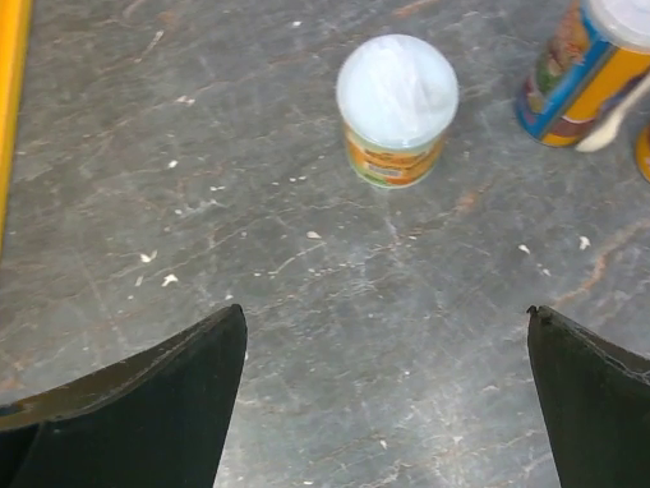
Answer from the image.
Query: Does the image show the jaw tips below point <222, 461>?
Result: no
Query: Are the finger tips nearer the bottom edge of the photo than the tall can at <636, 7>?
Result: yes
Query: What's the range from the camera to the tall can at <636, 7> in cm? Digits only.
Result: 25.5
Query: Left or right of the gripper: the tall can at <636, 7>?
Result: right
